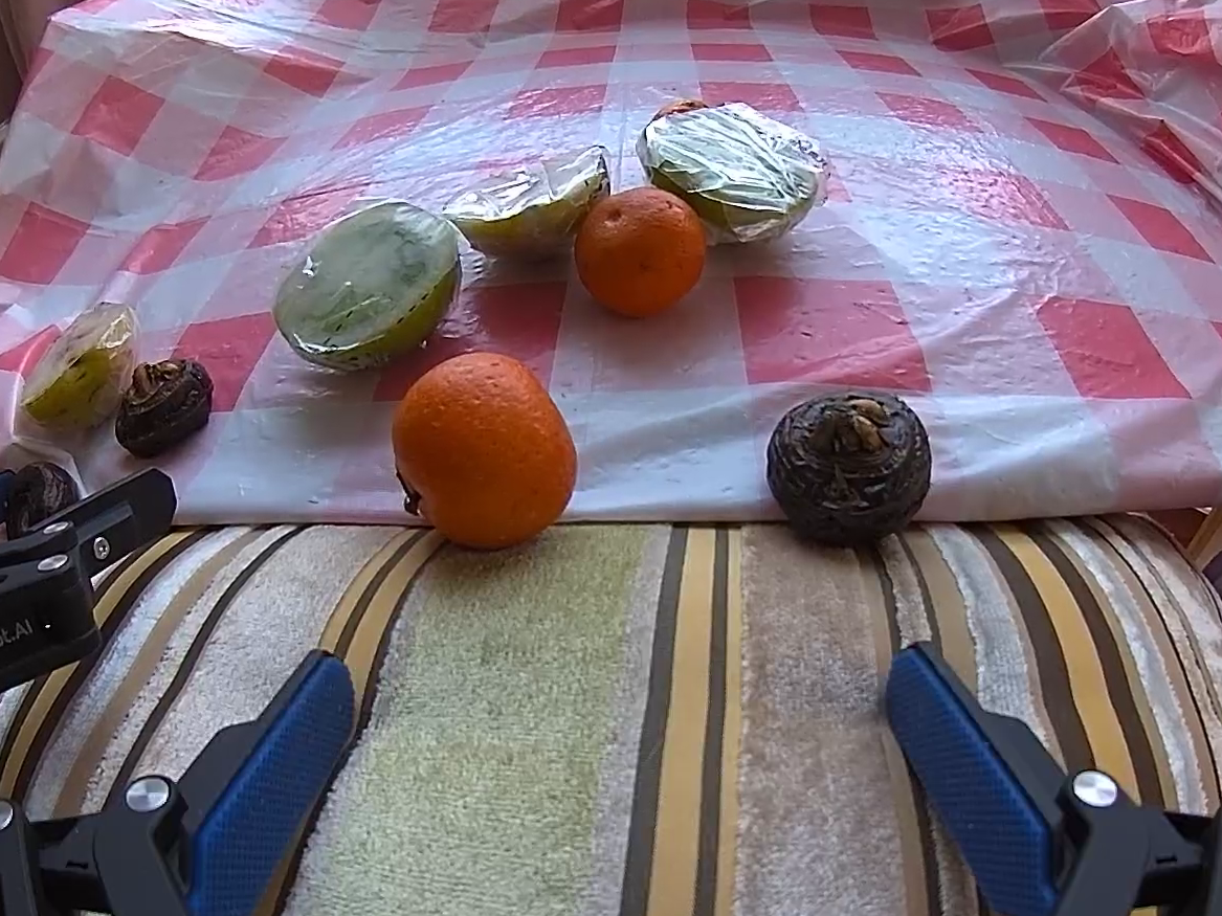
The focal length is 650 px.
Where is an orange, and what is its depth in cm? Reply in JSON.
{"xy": [481, 446], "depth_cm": 12.8}
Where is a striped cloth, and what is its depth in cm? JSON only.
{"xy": [621, 876], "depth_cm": 7.9}
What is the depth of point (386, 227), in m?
0.19
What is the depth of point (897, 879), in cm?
7.6
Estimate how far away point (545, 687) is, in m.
0.11
